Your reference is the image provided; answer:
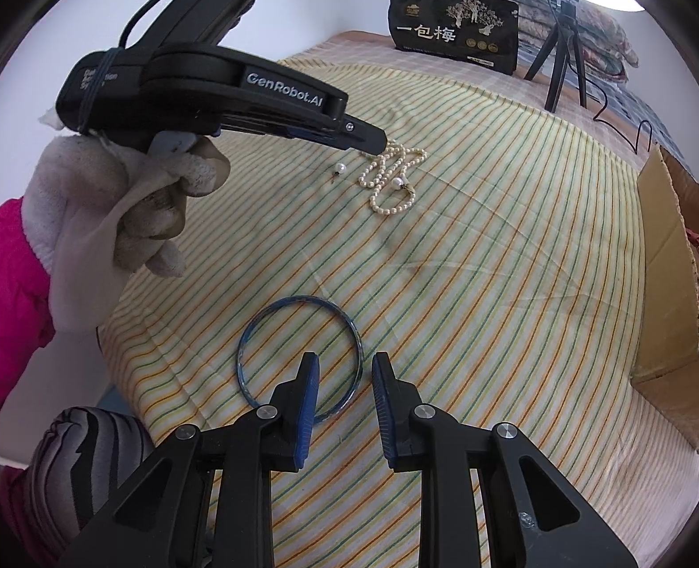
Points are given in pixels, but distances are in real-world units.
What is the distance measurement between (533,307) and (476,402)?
6.2 cm

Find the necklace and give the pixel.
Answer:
(387,172)

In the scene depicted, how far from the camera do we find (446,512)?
40 millimetres

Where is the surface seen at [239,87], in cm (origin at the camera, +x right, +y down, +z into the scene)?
(-3.7, -6.7, 6.9)

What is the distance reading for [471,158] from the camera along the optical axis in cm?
18.6

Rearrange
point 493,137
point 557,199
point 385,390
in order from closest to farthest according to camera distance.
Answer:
1. point 385,390
2. point 557,199
3. point 493,137

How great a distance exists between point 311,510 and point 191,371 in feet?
0.339

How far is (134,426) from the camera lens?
118 millimetres

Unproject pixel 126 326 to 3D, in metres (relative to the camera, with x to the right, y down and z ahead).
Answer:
(-0.169, 0.031, 0.154)

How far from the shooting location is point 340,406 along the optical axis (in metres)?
0.119

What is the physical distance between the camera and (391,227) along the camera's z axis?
0.164 m

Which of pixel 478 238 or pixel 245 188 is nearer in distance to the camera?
pixel 478 238

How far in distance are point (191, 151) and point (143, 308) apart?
0.129m

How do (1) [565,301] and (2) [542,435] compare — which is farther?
(1) [565,301]

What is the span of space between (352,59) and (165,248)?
44.0cm

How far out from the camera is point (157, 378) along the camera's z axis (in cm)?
13.3

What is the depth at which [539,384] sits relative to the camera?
4.21 inches

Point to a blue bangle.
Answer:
(298, 298)

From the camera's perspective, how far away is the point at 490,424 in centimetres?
10.4
